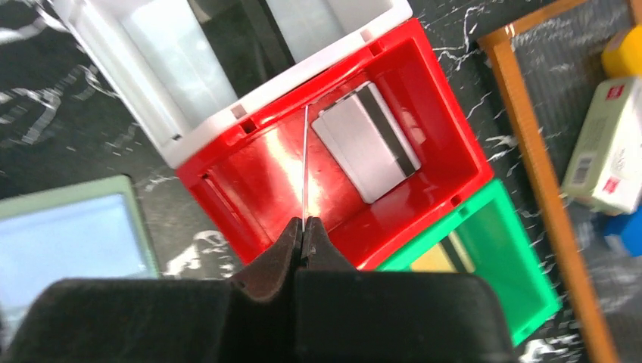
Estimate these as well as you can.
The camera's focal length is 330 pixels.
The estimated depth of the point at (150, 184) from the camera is twenty-five centimetres.
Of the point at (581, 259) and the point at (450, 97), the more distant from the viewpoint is the point at (581, 259).
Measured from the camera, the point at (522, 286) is twenty-six centimetres away.
